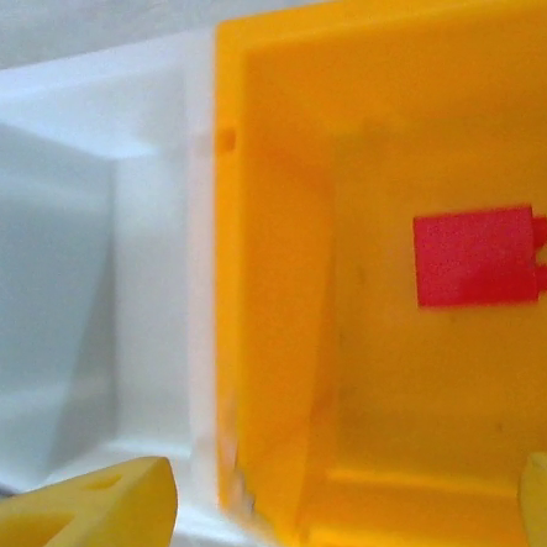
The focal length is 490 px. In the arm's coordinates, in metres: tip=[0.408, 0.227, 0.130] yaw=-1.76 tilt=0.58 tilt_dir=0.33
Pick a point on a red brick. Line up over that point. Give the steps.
Red brick: at (479, 256)
Spot straight below the gripper: (427, 392)
Error right in the image ≈ 0.023 m
Error up in the image ≈ 0.050 m
Image right, in the arm's axes = (cos(yaw), sin(yaw)) = (cos(-1.76), sin(-1.76)) = (-0.188, -0.982)
Image up, in the arm's axes = (-sin(yaw), cos(yaw)) = (0.982, -0.188)
Move = error right × image right + error up × image up = 0.023 × (-0.188, -0.982) + 0.050 × (0.982, -0.188) = (0.045, -0.032) m
Goal = tip + move = (0.408, 0.227) + (0.045, -0.032) = (0.453, 0.195) m
Distance to move = √(0.045² + (-0.032)²) = 0.055 m
Lined up before moving (within 0.02 m)? 0.055 ≥ 0.02, so no
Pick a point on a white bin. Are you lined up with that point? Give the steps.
White bin: at (48, 284)
Spot straight below the gripper: (427, 392)
Error right in the image ≈ -0.160 m
Error up in the image ≈ 0.047 m
Image right, in the arm's axes = (cos(yaw), sin(yaw)) = (cos(-1.76), sin(-1.76)) = (-0.188, -0.982)
Image up, in the arm's axes = (-sin(yaw), cos(yaw)) = (0.982, -0.188)
Move = error right × image right + error up × image up = -0.160 × (-0.188, -0.982) + 0.047 × (0.982, -0.188) = (0.076, 0.148) m
Goal = tip + move = (0.408, 0.227) + (0.076, 0.148) = (0.484, 0.375) m
Distance to move = √(0.076² + 0.148²) = 0.166 m
Lined up (within 0.02 m)? 0.166 ≥ 0.02, so no
